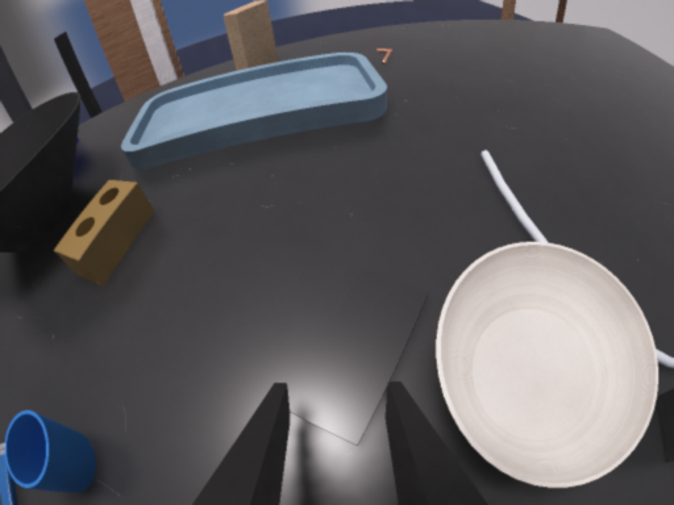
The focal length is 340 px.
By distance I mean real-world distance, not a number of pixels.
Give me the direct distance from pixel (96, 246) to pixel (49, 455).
11.4 centimetres.
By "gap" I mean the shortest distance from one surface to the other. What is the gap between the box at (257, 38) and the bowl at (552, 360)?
28.5 centimetres.
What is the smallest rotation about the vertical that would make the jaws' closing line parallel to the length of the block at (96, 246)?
73 degrees.
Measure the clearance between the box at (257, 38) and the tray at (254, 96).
0.6 centimetres.
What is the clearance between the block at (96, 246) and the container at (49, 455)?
8.4 centimetres.
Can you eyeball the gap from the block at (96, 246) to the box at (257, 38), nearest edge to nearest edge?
17.9 centimetres.
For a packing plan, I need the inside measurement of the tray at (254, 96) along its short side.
9.2 centimetres.
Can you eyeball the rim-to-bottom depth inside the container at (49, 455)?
2.5 centimetres.
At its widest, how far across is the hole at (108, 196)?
1.5 centimetres.
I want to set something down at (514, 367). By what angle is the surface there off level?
0 degrees.
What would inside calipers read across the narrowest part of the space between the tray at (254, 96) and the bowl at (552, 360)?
15.2 centimetres.
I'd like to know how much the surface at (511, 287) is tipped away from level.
46 degrees.
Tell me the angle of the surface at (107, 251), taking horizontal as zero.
90 degrees.
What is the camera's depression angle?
53 degrees.
